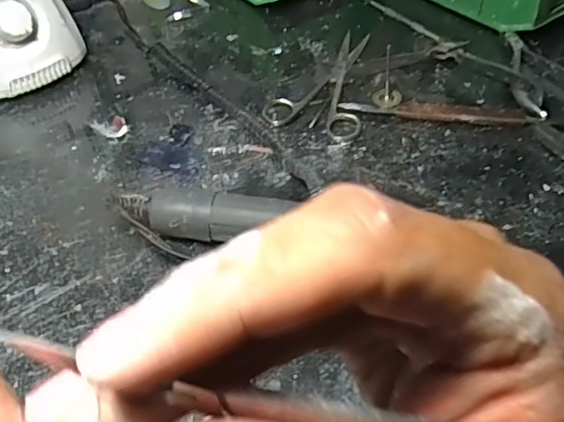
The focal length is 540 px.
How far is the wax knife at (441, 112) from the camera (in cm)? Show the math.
Edge pixels: (337, 104), (542, 120)
Physical size across the view ≈ 14.8 cm
Apparent size = √((542 − 337)² + (120 − 104)²) = 206 px
Distance from the camera = focal length × physical size ÷ apparent size = 540 × 14.8 ÷ 206 = 38.8 cm
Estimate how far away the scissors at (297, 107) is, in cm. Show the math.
Edge pixels: (348, 30), (347, 141)
Physical size across the view ≈ 8.7 cm
Apparent size = √((348 − 347)² + (141 − 30)²) = 111 px
Distance from the camera = focal length × physical size ÷ apparent size = 540 × 8.7 ÷ 111 = 42.3 cm
